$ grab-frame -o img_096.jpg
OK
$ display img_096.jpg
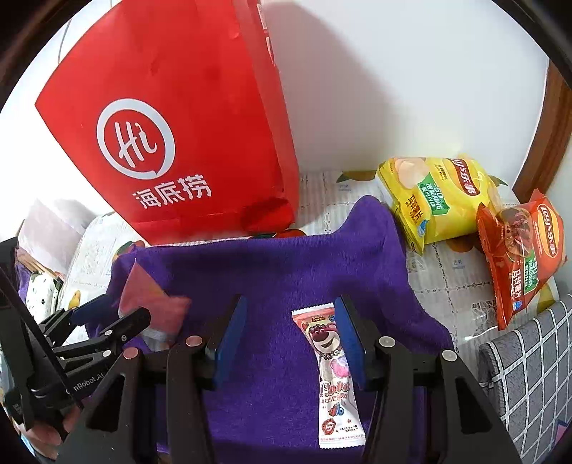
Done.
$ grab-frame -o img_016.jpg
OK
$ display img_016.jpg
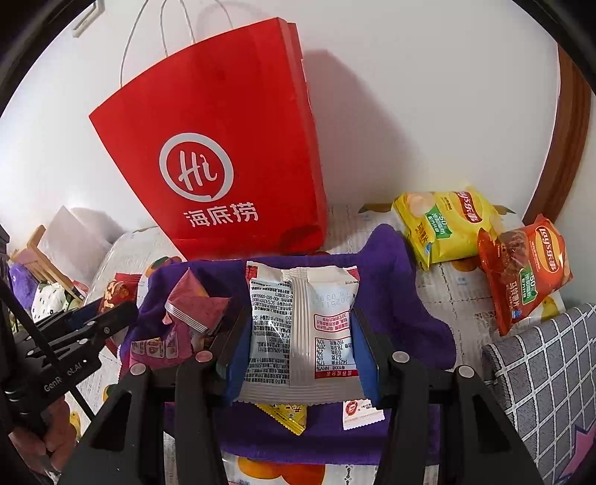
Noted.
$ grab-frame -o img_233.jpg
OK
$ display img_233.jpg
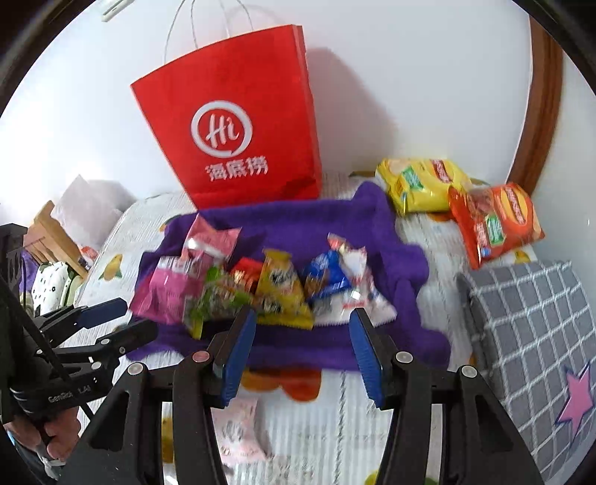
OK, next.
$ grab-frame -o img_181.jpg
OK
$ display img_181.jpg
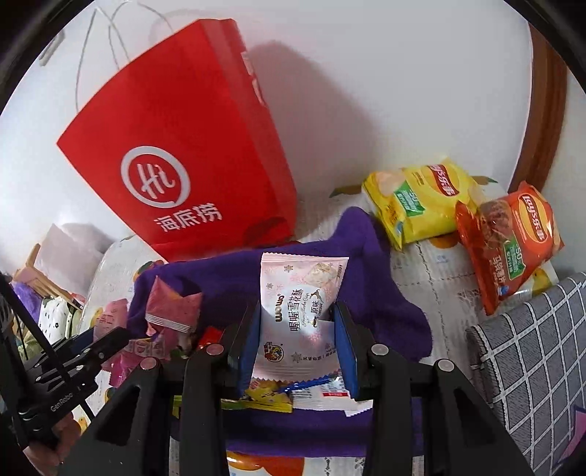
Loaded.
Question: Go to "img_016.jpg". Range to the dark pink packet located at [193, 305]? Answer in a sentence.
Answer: Measured from the camera, the dark pink packet located at [193, 305] is 22.4 centimeters away.

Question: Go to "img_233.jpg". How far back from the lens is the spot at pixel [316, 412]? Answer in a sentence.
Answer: The distance from the camera to the spot at pixel [316, 412] comes out to 18.2 centimeters.

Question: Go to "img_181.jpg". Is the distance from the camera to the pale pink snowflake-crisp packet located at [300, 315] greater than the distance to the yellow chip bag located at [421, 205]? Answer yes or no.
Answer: no

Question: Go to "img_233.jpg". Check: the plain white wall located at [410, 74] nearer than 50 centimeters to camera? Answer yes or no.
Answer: yes

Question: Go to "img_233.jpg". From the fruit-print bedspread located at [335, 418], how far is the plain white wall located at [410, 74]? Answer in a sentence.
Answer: A straight line from the fruit-print bedspread located at [335, 418] to the plain white wall located at [410, 74] would be 48.0 centimeters long.

